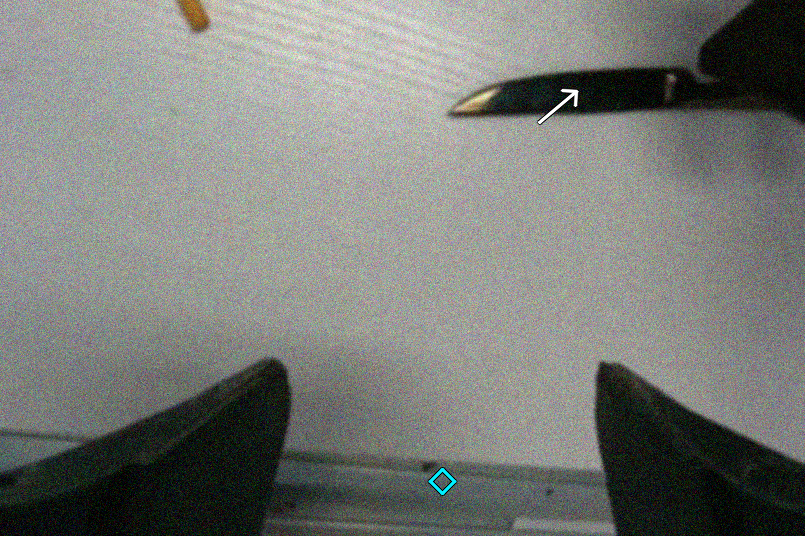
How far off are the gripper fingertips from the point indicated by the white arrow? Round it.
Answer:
18 cm
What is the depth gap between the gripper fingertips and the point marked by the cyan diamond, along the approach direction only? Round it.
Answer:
4 cm
